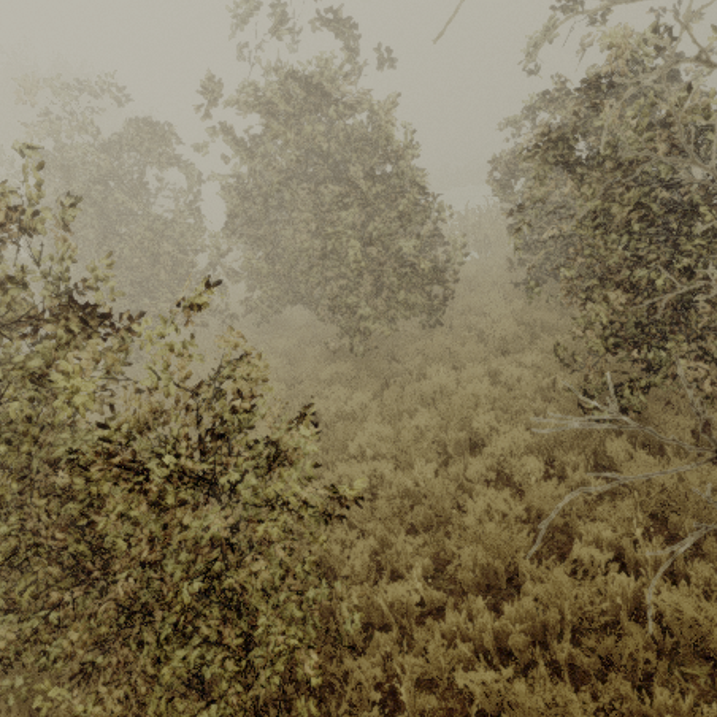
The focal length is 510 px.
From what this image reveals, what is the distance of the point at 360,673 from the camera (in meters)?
4.16

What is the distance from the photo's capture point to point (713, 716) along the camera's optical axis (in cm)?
385

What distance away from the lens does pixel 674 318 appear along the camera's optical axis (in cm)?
604

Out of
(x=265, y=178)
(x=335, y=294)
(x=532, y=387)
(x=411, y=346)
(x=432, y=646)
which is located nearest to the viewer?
(x=432, y=646)

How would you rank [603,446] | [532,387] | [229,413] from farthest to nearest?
[532,387] → [603,446] → [229,413]

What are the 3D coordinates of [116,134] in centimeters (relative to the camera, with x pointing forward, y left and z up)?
(1044, 531, 494)

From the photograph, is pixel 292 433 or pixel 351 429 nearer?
pixel 292 433

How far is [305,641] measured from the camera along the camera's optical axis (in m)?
3.72

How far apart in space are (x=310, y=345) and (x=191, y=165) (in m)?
5.20

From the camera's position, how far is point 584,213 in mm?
5577

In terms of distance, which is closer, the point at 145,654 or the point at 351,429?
the point at 145,654

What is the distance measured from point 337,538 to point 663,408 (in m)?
4.48

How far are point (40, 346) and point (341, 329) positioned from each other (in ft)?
23.1

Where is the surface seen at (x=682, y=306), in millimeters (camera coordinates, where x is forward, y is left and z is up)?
(5821, -3536, 597)

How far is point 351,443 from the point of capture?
7.41 meters

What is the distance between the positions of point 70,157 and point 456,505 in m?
9.91

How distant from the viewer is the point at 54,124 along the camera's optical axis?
9678 mm

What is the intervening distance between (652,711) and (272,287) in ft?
31.6

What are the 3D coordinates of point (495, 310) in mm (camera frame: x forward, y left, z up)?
(11016, -2881, 1081)

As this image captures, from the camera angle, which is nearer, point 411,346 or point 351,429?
point 351,429

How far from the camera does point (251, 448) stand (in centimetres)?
329

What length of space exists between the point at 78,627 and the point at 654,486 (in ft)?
17.2

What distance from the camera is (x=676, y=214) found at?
528 cm
